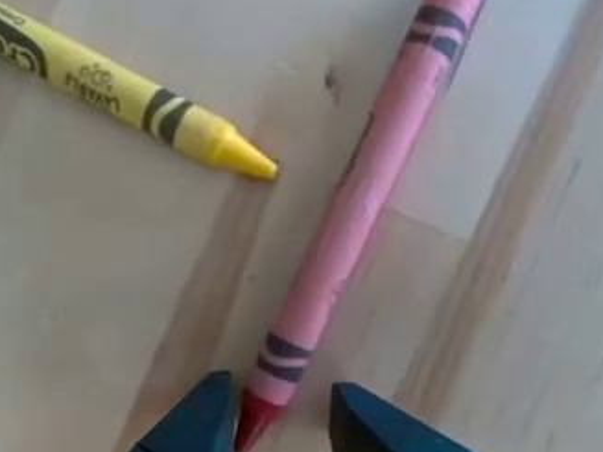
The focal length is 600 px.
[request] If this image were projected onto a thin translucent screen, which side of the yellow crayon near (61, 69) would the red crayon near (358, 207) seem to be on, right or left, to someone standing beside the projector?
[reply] Right
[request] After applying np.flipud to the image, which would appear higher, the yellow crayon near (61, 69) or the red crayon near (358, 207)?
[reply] The red crayon
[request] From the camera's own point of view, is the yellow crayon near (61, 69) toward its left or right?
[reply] Left
